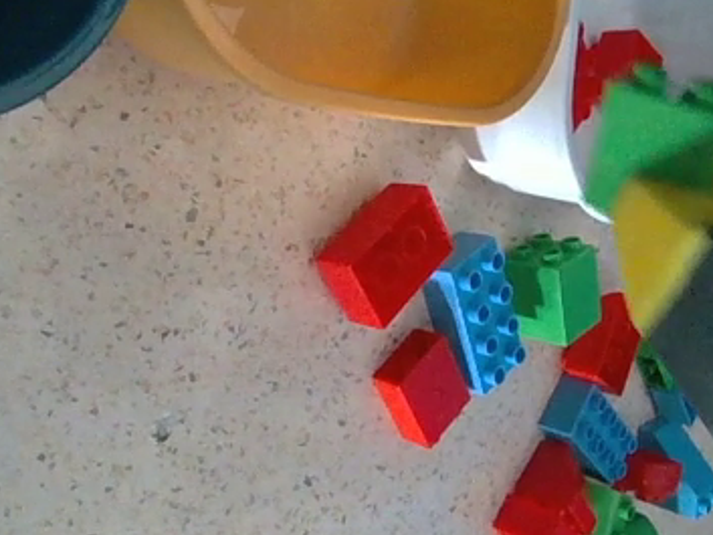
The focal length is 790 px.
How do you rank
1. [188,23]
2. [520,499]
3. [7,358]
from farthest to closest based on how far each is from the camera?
1. [520,499]
2. [7,358]
3. [188,23]

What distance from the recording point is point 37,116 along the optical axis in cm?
21.6

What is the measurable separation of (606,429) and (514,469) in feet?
0.191

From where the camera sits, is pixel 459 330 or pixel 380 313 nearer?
pixel 380 313

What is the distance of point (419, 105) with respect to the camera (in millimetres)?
221

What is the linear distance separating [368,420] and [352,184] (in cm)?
9.8

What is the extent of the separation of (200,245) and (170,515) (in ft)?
0.303

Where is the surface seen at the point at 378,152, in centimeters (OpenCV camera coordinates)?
(0.9, -4.5, 30.9)

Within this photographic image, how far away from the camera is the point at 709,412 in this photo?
20.1cm

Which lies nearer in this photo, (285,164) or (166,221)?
(166,221)

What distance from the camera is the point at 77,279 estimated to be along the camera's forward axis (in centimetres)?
23.1

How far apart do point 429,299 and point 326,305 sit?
56mm

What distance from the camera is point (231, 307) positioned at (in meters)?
0.271

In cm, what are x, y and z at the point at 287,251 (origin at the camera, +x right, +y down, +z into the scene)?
(-2.5, -0.6, 28.4)

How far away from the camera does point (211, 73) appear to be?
0.212 meters

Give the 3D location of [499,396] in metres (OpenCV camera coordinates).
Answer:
(0.070, 0.063, 0.388)

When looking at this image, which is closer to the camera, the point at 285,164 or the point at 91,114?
the point at 91,114

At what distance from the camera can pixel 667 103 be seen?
211 mm

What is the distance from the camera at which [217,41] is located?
0.172 meters

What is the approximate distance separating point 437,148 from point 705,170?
0.440 feet

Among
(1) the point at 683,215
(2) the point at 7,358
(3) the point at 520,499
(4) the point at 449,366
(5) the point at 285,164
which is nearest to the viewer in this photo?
(1) the point at 683,215

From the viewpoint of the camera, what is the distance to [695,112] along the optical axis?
0.207 m

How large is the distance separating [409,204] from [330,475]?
0.112m
